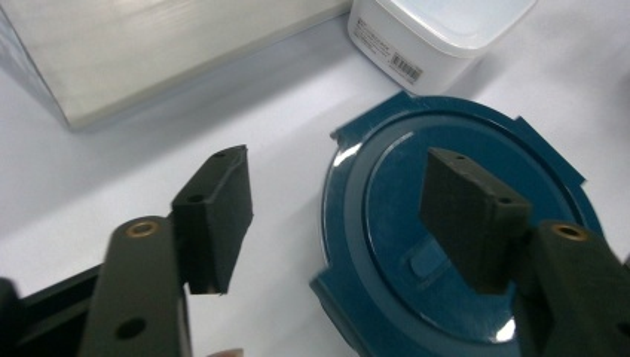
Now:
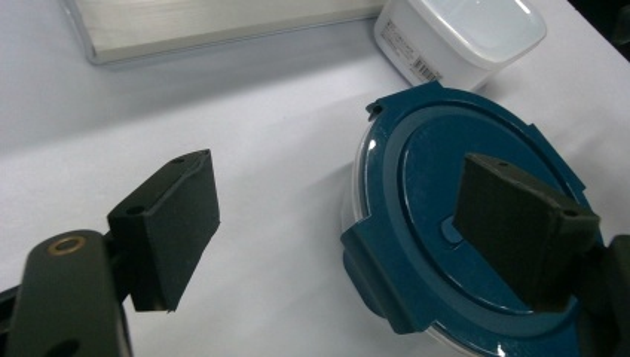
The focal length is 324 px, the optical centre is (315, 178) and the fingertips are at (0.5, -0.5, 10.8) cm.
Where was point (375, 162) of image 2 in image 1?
[336, 202]
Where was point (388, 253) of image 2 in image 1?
[353, 301]
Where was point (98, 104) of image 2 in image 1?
[81, 170]
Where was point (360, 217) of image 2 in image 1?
[326, 263]
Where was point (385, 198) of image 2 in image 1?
[347, 241]
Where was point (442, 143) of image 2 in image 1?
[410, 163]
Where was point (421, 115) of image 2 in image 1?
[388, 134]
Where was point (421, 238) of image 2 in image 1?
[389, 278]
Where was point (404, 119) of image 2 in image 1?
[369, 143]
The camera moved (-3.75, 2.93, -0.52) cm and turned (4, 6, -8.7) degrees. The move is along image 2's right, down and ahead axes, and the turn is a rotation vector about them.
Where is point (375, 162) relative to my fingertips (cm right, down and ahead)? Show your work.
Same point in image 1: (336, 202)
Lens distortion: small
Corrected for the turn = (336, 202) rotated by (-4, -6, 8.7) degrees = (297, 225)
Disparity in x = 297 - 375 = -78 px
Pixels from centre = 297 - 315 = -18 px
Depth = (focal length · move right - pixels from centre · move ahead) / disparity = (324 · (-3.75) - (-18) · (-0.52)) / (-78) = (-1215 - 9.36) / (-78) = -1224.36 / (-78) = 15.7 cm
Right of the camera = (x - centre x) · depth / focal length = (375 - 315) · 15.7 / 324 = 2.9 cm
Down from the camera = (y - centre y) · depth / focal length = (162 - 178) · 15.7 / 324 = -0.8 cm
Offset = (right, down, depth) - fingertips = (2.9, -0.8, 15.7) - (0.5, -0.5, 10.8) = (2.4, -0.3, 4.9) cm
Between the fingers? no
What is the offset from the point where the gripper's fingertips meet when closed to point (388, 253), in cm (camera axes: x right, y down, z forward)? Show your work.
Same point in image 1: (353, 301)
Lens distortion: small
Corrected for the turn = (353, 301) rotated by (-4, -6, 8.7) degrees = (298, 329)
Disparity in x = 298 - 388 = -90 px
Pixels from centre = 298 - 315 = -17 px
Depth = (focal length · move right - pixels from centre · move ahead) / disparity = (324 · (-3.75) - (-17) · (-0.52)) / (-90) = (-1215 - 8.84) / (-90) = -1223.84 / (-90) = 13.6 cm
Right of the camera = (x - centre x) · depth / focal length = (388 - 315) · 13.6 / 324 = 3.1 cm
Down from the camera = (y - centre y) · depth / focal length = (253 - 178) · 13.6 / 324 = 3.1 cm
Offset = (right, down, depth) - fingertips = (3.1, 3.1, 13.6) - (0.5, -0.5, 10.8) = (2.6, 3.6, 2.8) cm
Between the fingers? no
